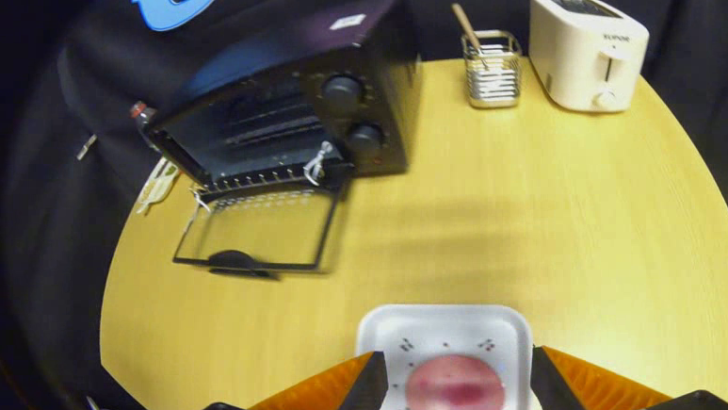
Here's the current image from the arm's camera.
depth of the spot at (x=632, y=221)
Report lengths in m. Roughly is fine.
Around 0.23 m

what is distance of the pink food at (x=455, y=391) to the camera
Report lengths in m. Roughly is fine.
Around 0.20 m

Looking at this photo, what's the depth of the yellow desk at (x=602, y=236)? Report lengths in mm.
Around 235 mm

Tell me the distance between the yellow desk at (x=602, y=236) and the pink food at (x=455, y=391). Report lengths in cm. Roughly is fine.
Around 22 cm

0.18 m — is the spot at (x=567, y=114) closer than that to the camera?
No

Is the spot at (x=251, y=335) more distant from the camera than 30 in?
No

